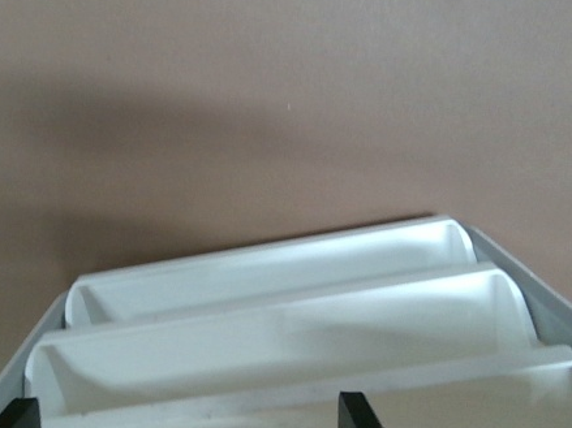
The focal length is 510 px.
Query: hand lined up w/ the stacked drawer fronts at (300, 353) to within 0.9 inches?
A. No
B. Yes
Result: A.
Query: Determine the axial distance between the fingertips and the stacked drawer fronts at (300, 353).
A. 3.7 inches
B. 7.7 inches
C. 1.8 inches
Result: A.
